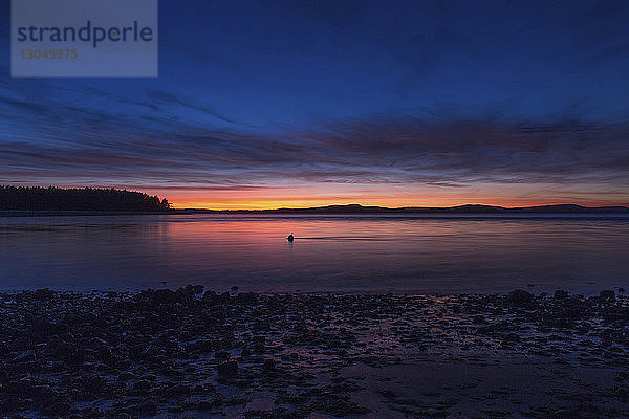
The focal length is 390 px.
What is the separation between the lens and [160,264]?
17969 mm

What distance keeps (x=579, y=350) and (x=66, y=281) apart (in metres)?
15.4

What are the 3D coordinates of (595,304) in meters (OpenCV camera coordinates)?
(7.23, 2.44, 9.91)

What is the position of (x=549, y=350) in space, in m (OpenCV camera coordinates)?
(4.09, 2.45, 6.71)

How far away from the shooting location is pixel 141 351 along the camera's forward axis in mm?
6586

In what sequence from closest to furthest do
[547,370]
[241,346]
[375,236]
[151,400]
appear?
[151,400] < [547,370] < [241,346] < [375,236]

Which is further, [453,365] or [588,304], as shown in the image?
[588,304]

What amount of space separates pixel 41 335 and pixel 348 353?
5774 millimetres

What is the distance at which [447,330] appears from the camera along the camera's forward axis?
7.81 metres

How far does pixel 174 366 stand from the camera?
6035 mm

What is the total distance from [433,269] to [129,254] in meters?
16.4

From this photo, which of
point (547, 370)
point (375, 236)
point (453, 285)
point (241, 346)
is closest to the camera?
point (547, 370)

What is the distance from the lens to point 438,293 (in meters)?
11.5

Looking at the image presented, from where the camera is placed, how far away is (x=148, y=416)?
4617mm

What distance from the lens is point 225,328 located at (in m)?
7.96

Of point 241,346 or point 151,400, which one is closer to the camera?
point 151,400

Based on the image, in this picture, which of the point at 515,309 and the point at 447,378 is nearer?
the point at 447,378

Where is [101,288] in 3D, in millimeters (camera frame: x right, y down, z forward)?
(-7050, 2616, 12758)

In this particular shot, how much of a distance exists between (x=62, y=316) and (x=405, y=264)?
42.6ft

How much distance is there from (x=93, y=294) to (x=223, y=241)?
18144mm

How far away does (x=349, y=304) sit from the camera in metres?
10.1

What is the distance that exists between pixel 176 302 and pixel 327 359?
548 centimetres

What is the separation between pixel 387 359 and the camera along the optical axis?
6.32 m
